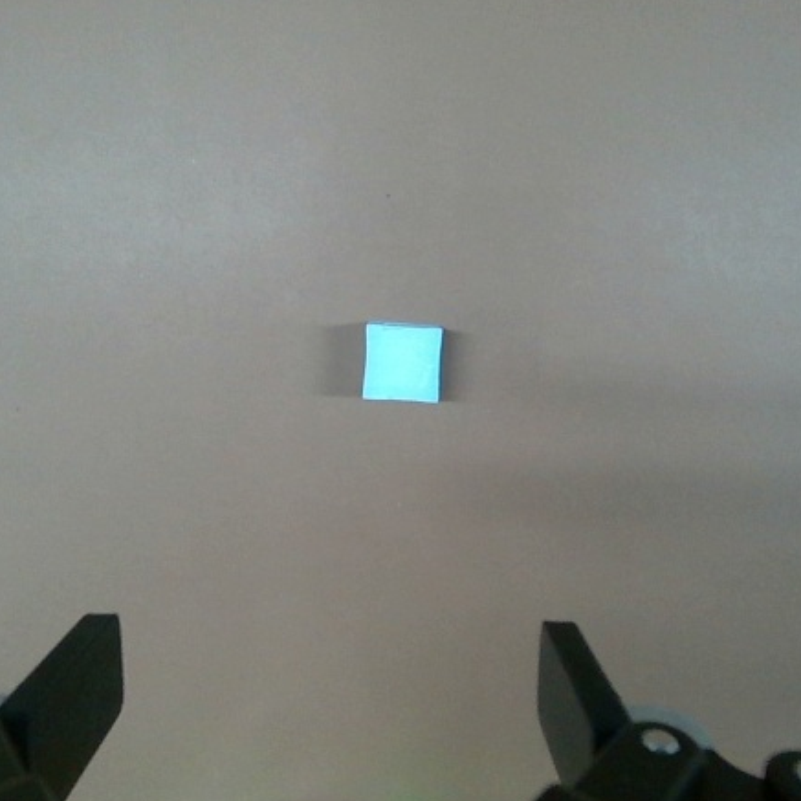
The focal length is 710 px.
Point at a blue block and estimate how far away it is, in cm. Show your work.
Pixel: (400, 349)
Endpoints: (400, 401), (405, 326)
Apparent size = √((405 - 400)² + (401 - 326)²) = 75 px
Physical size ≈ 5.9 cm
Depth = focal length · physical size / apparent size = 710 · 5.9 / 75 = 55.9 cm
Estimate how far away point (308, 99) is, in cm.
59.0
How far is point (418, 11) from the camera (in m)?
0.579
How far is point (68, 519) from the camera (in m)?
0.643
